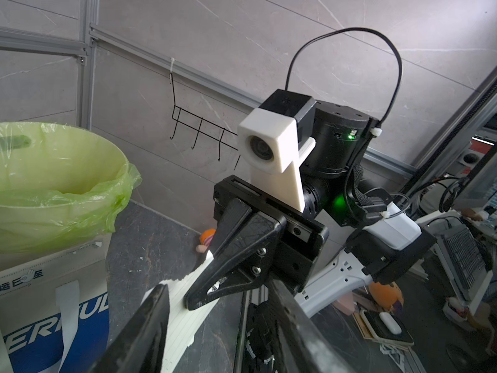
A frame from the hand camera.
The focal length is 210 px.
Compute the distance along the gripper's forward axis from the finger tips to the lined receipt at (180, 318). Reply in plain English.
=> 2.3 centimetres along the approach axis.
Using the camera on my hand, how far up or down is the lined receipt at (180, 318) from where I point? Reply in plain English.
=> Looks like 5.3 centimetres down.
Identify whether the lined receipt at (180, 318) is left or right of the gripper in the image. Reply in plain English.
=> I'd say left.
